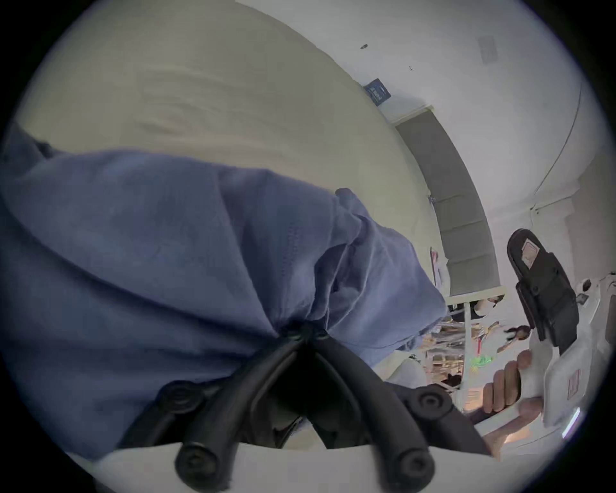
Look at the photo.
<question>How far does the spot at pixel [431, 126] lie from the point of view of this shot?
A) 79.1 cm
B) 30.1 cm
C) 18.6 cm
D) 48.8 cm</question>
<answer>A</answer>
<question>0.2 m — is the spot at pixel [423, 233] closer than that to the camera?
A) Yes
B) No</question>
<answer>B</answer>
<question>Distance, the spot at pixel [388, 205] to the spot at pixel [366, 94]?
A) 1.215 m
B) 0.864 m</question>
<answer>B</answer>
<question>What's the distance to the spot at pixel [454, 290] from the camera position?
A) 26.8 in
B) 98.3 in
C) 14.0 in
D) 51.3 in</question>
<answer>A</answer>
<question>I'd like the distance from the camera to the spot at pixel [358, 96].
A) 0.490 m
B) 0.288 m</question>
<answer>A</answer>
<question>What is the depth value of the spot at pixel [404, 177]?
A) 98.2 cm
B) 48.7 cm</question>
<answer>B</answer>
